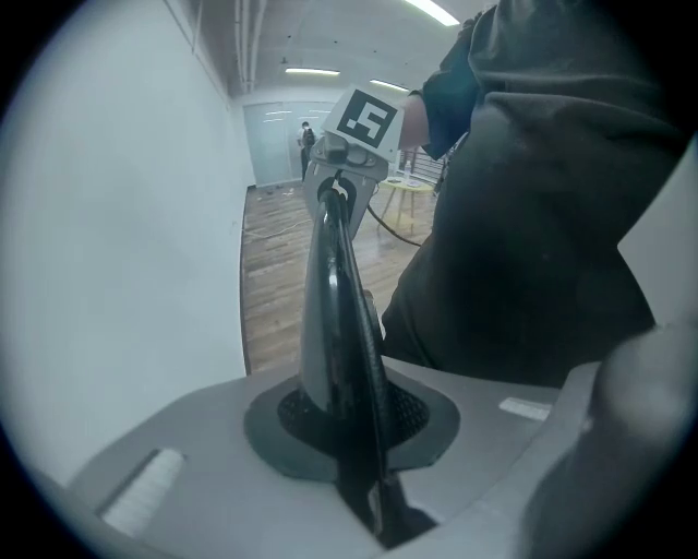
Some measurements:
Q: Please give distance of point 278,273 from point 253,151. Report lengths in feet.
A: Around 13.6 ft, point to point.
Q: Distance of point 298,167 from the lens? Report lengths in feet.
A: I'd say 13.8 ft.
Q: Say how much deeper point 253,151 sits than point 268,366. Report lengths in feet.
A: Point 253,151 sits 8.2 ft further back.
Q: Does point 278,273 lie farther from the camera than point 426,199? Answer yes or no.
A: No
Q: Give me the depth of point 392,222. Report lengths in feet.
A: It's about 5.9 ft away.
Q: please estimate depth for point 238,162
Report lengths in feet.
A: Estimated at 8.0 ft.
